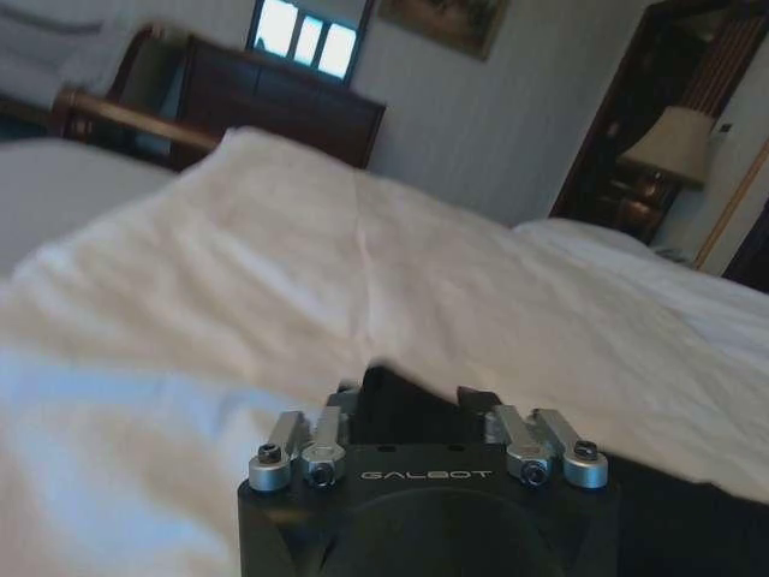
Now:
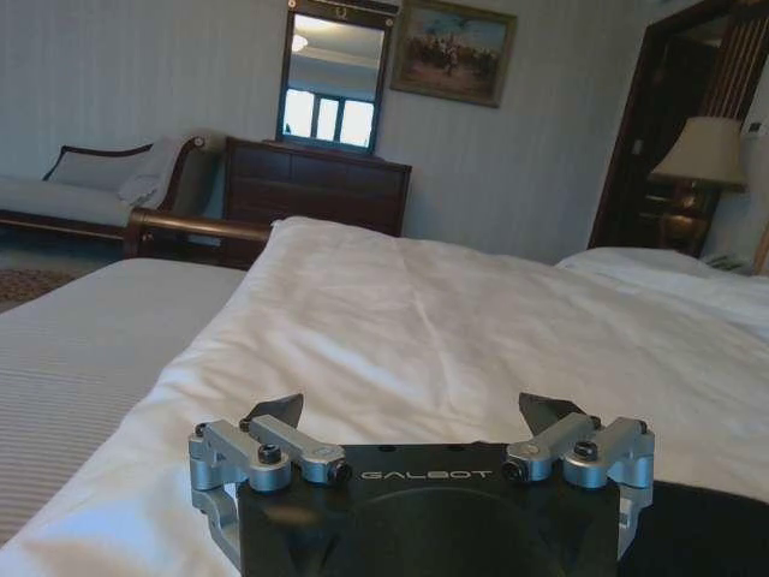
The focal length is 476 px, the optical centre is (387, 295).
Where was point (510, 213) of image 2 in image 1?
[477, 174]
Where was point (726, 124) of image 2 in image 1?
[700, 119]
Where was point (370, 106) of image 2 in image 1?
[353, 34]
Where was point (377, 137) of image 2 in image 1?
[356, 68]
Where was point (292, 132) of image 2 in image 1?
[266, 47]
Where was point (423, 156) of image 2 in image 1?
[400, 96]
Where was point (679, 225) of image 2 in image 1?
[636, 212]
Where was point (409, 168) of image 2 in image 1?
[383, 106]
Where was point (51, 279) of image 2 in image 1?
out of view
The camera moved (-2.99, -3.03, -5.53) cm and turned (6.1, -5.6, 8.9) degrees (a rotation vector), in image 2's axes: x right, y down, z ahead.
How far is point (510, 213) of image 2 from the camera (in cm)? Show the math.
Match in image 1: (477, 174)
Lens distortion: small
Without the rotation = (477, 174) rotated by (-6.1, 5.6, -8.9) degrees = (507, 209)
Disparity in y = 209 - 213 = -4 px, too small to triangulate
Depth ≈ 362.1 cm
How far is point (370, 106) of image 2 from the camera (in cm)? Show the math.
Match in image 1: (353, 34)
Lens distortion: small
Without the rotation = (353, 34) rotated by (-6.1, 5.6, -8.9) degrees = (366, 102)
Disparity in x = 366 - 370 = -4 px, too small to triangulate
Depth ≈ 329.5 cm
